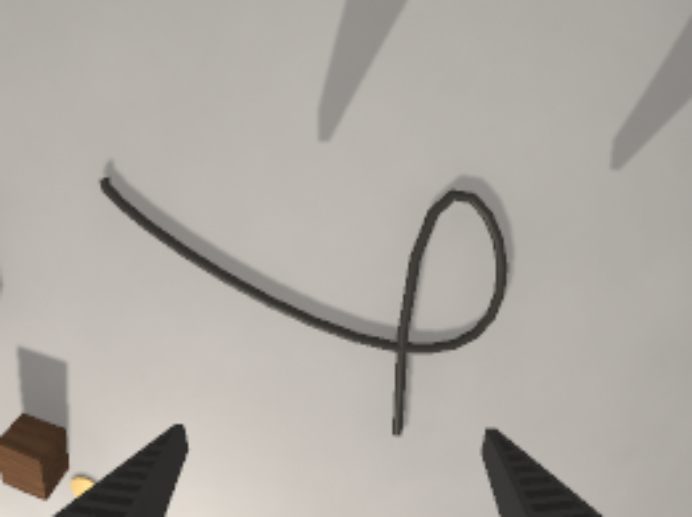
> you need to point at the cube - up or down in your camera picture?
Down
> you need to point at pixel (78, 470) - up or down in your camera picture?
Down
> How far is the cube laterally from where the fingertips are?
Left: 164 mm
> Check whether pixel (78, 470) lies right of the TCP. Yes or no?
No
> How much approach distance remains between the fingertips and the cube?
Approximately 33 mm
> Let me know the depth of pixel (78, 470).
Approximately 260 mm
